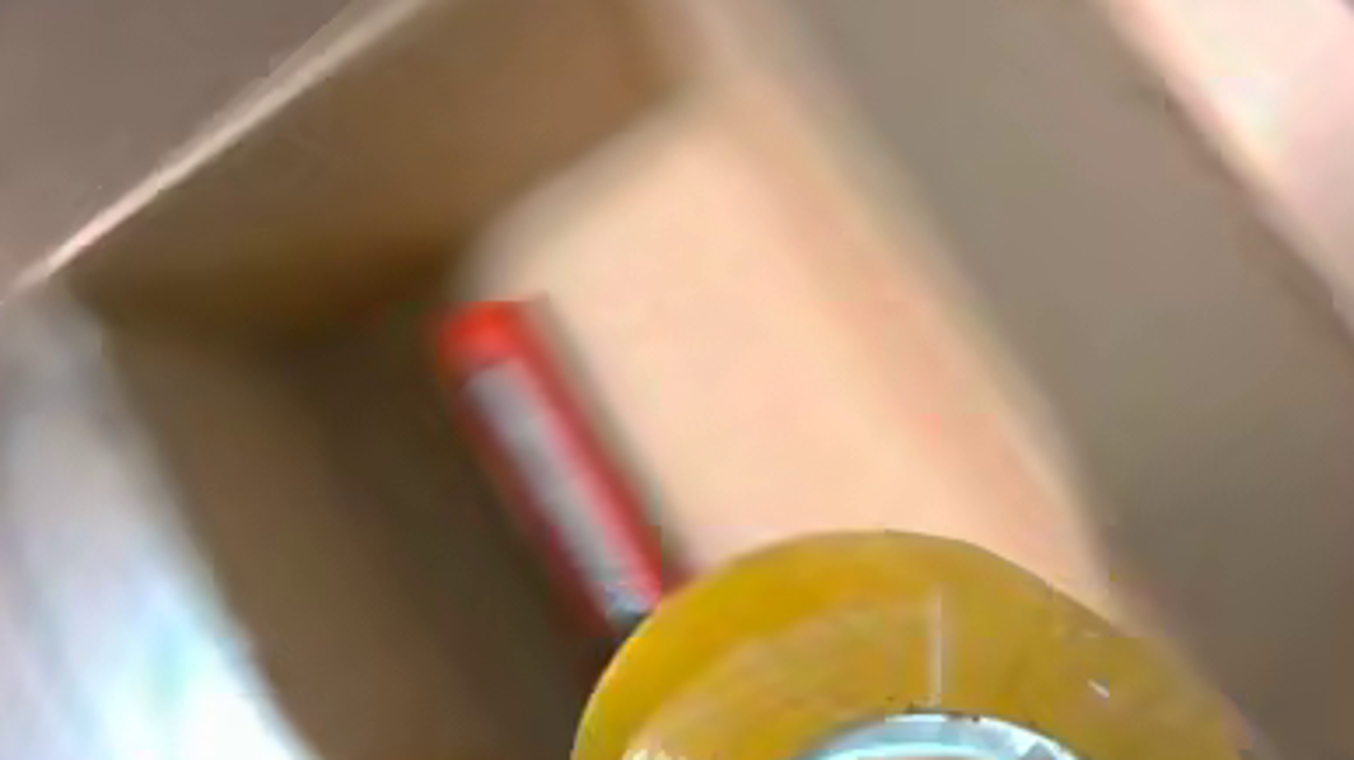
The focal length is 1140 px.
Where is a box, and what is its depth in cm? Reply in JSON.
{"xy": [316, 204], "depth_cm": 24.7}
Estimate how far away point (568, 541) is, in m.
0.293
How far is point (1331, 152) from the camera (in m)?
0.271
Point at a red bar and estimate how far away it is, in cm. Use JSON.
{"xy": [540, 485], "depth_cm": 29.4}
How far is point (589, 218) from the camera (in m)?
0.300
